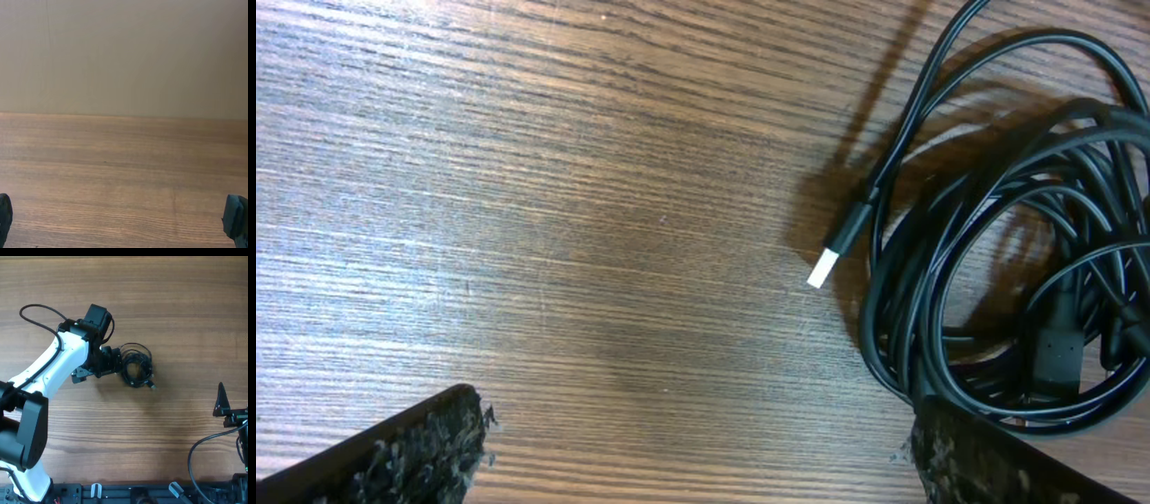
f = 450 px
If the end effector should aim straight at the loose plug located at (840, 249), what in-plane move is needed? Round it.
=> Right by 4 centimeters, up by 1 centimeter
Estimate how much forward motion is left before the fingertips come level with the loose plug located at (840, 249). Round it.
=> 5 centimeters
